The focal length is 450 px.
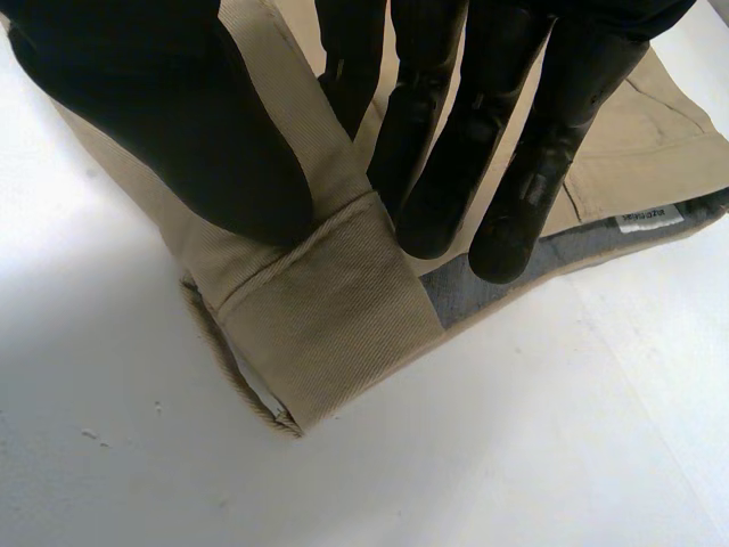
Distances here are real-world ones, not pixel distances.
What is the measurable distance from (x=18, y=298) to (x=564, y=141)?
14.9 cm

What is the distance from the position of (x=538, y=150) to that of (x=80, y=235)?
13.1 centimetres

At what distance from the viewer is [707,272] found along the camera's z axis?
0.28 m

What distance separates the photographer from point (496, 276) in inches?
4.65

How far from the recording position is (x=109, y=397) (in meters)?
0.12

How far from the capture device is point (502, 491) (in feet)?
0.52

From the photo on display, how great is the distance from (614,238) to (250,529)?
0.719 feet

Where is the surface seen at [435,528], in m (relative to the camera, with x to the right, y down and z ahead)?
(0.024, 0.082, 0.141)

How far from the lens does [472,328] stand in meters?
0.18

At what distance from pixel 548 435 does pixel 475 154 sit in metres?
0.12

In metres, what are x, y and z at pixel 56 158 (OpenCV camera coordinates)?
(-0.093, -0.034, 0.136)

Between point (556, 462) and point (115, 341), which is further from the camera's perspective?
point (556, 462)

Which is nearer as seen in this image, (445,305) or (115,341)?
(115,341)

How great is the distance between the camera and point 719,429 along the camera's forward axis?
22.3 centimetres

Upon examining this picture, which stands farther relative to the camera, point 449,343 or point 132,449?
point 449,343

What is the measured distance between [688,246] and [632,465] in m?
0.17

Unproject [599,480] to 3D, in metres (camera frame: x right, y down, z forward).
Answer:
(0.095, 0.084, 0.177)

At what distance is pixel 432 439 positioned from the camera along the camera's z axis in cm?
15.3

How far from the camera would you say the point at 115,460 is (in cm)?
11.4

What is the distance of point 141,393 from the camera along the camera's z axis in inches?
4.80

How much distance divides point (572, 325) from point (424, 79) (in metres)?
0.14
